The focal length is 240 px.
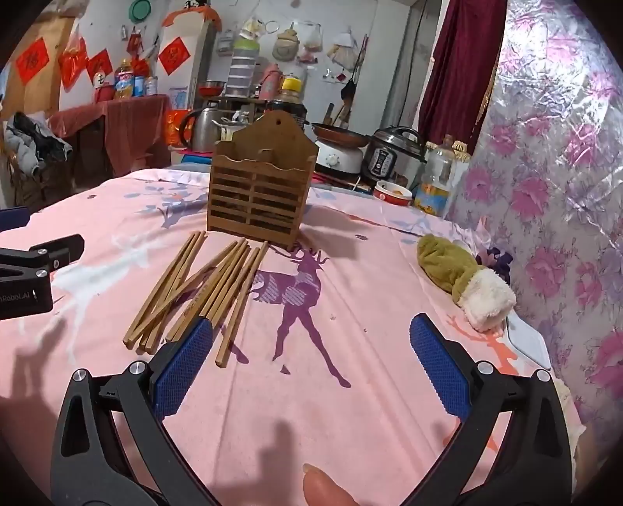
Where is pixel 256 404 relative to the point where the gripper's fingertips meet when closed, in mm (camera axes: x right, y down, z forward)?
(-41, 74, 12)

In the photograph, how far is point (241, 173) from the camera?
12.47 inches

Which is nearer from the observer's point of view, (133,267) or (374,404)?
(374,404)

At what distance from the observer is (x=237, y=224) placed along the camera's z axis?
1.142 ft

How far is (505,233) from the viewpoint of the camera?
0.46 meters

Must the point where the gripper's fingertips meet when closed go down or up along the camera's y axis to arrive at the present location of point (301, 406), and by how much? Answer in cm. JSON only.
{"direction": "down", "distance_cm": 7.8}

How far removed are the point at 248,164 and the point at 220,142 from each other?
0.06 m

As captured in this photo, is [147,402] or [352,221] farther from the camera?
[352,221]

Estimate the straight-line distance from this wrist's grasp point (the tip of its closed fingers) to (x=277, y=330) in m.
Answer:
0.10

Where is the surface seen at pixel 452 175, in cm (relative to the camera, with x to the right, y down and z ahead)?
(45.5, -23.8, 65.6)

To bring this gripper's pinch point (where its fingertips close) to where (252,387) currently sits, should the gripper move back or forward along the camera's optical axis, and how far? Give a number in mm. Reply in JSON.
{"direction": "forward", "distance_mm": 24}

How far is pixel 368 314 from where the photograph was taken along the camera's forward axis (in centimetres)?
25.5

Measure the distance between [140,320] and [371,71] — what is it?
2428 mm

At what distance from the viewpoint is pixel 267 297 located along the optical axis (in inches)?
9.68

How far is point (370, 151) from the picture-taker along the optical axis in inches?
36.04

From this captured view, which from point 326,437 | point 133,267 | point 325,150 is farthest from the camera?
point 325,150

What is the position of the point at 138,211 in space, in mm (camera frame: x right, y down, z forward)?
(-310, -67, 341)

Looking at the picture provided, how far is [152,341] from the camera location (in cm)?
15.6

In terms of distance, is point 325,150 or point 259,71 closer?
point 325,150

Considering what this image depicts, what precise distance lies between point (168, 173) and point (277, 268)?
495 mm

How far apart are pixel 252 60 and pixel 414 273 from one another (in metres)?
2.25

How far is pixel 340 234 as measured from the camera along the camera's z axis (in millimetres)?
432

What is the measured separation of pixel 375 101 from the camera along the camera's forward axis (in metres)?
1.89

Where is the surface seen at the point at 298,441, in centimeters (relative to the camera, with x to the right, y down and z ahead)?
(-0.9, 12.9, 12.2)

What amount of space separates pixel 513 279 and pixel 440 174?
0.41 metres

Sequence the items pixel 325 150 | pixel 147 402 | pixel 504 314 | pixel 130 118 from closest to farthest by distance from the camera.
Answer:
pixel 147 402 → pixel 504 314 → pixel 325 150 → pixel 130 118

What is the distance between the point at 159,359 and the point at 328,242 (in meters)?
0.34
